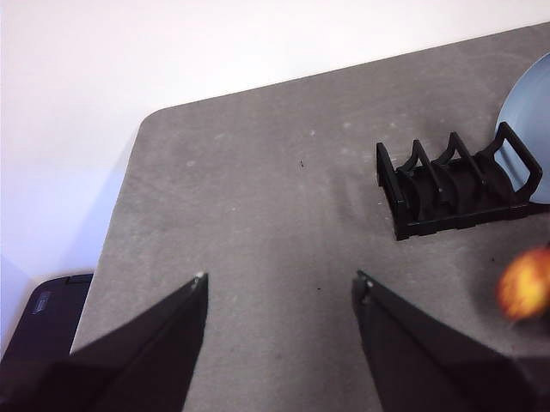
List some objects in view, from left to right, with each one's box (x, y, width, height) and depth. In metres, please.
- black dish rack: [376, 122, 174, 118], 0.535 m
- light blue plate: [495, 53, 55, 151], 0.540 m

